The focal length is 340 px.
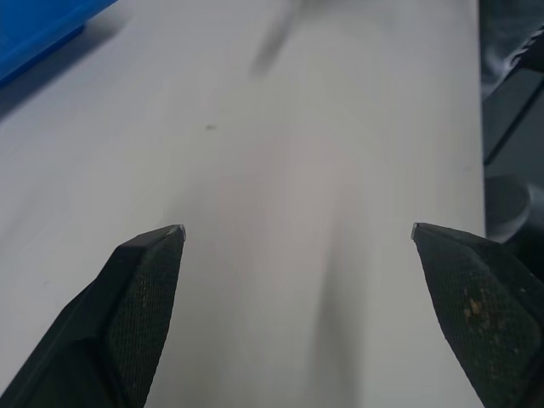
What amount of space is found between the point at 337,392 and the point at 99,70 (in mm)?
223

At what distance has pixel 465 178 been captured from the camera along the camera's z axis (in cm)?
21.0

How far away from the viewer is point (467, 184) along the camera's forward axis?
0.683 ft

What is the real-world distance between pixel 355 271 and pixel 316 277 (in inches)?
0.81

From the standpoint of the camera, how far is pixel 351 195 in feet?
0.618

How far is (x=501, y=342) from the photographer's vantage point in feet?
0.211

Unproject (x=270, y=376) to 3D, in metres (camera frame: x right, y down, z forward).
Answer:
(0.000, 0.070, 0.135)

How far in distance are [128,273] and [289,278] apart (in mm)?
100

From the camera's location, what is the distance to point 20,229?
0.503ft

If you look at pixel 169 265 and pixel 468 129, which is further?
pixel 468 129

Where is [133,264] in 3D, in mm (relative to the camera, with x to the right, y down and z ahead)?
(-29, 13, 71)

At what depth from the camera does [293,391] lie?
0.135 metres

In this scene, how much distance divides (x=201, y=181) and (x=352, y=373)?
0.383 feet

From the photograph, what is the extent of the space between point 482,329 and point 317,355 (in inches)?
3.44

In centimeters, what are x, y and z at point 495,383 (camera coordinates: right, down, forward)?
(4.4, 3.6, 6.6)

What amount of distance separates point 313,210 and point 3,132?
0.560ft

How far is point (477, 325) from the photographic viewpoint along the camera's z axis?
7.2 cm

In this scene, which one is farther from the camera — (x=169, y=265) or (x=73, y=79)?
(x=73, y=79)

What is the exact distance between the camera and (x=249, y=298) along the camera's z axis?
149 millimetres

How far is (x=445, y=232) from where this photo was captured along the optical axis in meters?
0.087

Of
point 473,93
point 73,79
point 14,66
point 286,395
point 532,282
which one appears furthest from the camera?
point 473,93

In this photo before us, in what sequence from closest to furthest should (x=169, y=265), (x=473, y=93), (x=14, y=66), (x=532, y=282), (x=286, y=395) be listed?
(x=532, y=282) → (x=169, y=265) → (x=286, y=395) → (x=14, y=66) → (x=473, y=93)

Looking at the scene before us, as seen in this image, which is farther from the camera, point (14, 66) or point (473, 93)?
point (473, 93)
